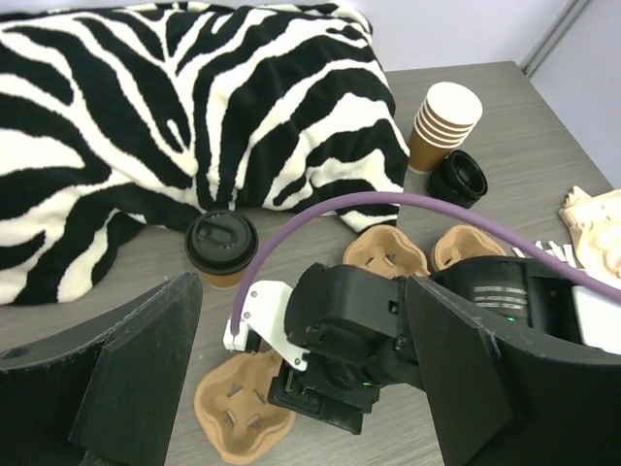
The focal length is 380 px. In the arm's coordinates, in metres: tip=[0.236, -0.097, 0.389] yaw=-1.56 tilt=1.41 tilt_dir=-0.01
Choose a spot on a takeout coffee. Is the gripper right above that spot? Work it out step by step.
Takeout coffee: at (221, 246)
Spot straight below the gripper: (262, 401)
Error right in the picture ≈ -0.062 m
Error up in the picture ≈ 0.159 m
Picture right, in the arm's axes = (cos(yaw), sin(yaw)) = (cos(-1.56), sin(-1.56)) = (0.011, -1.000)
Picture up, in the arm's axes = (-sin(yaw), cos(yaw)) = (1.000, 0.011)
Move = error right * picture right + error up * picture up = -0.062 * (0.011, -1.000) + 0.159 * (1.000, 0.011) = (0.158, 0.064) m
Target = tip + move = (0.236, -0.097) + (0.158, 0.064) = (0.394, -0.033) m
Distance to move = sqrt(0.158^2 + 0.064^2) = 0.170 m
Lined up (within 0.02 m)? 0.170 >= 0.02, so no
